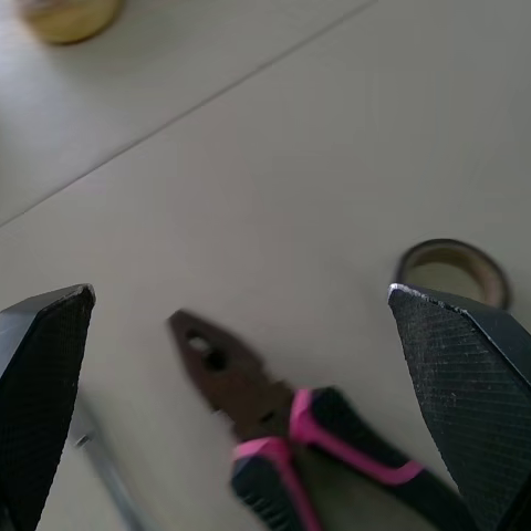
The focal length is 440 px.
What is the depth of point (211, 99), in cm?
26.2
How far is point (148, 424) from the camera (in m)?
0.161
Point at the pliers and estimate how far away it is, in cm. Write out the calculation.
Location: (276, 417)
Edge pixels: (250, 508), (346, 398)
Apparent span = sqrt((346 - 250)**2 + (508 - 398)**2) = 146 px
Actual span ~ 4.7 cm
Distance = focal length * actual span / apparent span = 440 * 4.7 / 146 = 14.2 cm
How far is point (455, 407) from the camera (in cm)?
7.7
